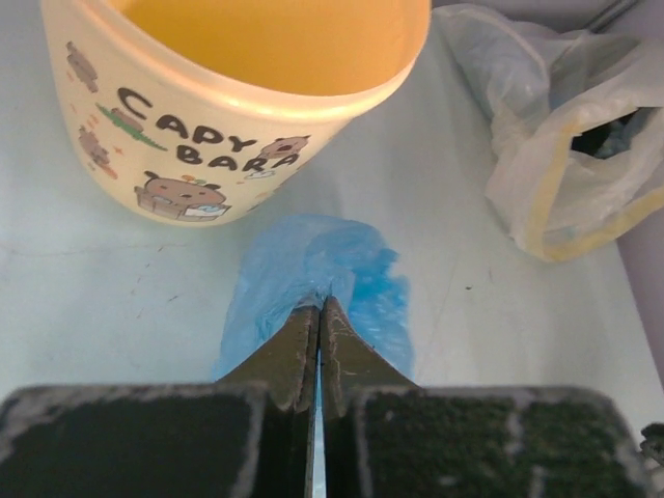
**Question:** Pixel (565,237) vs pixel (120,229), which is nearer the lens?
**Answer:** pixel (120,229)

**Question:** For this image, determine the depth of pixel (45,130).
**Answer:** 39.3cm

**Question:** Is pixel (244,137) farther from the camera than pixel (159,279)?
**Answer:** no

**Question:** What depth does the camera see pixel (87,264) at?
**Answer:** 37.8cm

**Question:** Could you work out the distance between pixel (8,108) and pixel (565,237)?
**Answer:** 71.2cm

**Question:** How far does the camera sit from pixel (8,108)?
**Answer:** 38.5cm

